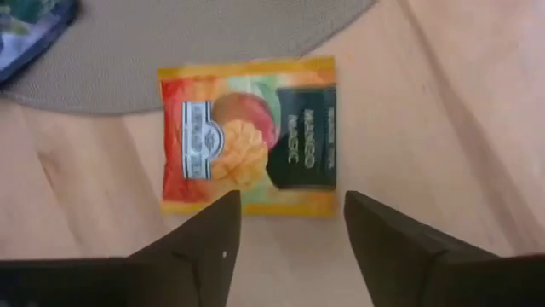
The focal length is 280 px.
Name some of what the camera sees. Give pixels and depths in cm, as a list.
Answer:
- orange mango tea packet (248, 135): 11.6 cm

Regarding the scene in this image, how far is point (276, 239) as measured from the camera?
120 millimetres

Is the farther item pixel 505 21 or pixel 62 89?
pixel 62 89

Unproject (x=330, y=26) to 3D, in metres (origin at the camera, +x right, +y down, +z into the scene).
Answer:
(0.025, -0.053, 0.115)

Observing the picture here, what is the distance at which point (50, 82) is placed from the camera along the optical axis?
134 mm

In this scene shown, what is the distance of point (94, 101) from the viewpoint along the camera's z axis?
131mm

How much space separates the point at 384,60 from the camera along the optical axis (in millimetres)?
114

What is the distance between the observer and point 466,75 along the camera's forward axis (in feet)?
0.357

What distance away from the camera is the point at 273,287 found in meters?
0.121

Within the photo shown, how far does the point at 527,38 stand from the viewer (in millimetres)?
106

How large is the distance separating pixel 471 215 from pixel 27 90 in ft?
0.688

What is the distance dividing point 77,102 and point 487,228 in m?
0.189

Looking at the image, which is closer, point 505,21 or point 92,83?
point 505,21

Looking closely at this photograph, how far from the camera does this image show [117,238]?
0.132 m

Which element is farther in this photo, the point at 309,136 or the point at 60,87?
the point at 60,87

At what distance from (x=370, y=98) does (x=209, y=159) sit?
72mm

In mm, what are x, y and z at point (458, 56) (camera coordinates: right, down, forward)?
(75, -39, 109)

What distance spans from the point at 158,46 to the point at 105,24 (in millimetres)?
31
